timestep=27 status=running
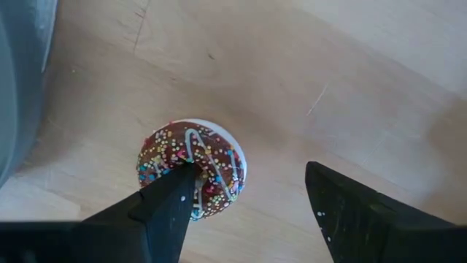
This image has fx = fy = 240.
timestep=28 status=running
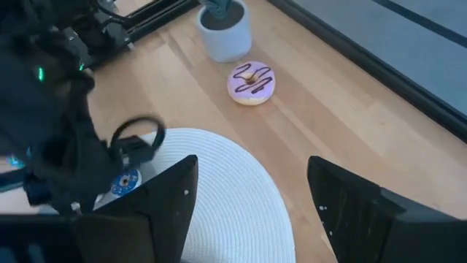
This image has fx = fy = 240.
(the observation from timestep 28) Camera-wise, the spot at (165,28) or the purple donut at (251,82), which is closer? the purple donut at (251,82)
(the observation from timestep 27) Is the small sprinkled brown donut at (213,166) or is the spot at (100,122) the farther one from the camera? the spot at (100,122)
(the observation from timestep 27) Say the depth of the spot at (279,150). approx. 11.8 centimetres
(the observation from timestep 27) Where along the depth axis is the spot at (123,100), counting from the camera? approx. 11.3 centimetres
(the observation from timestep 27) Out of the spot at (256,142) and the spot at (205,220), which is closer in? the spot at (256,142)
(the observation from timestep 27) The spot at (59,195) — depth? approx. 13.6 centimetres
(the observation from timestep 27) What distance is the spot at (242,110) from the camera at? approx. 11.2 centimetres
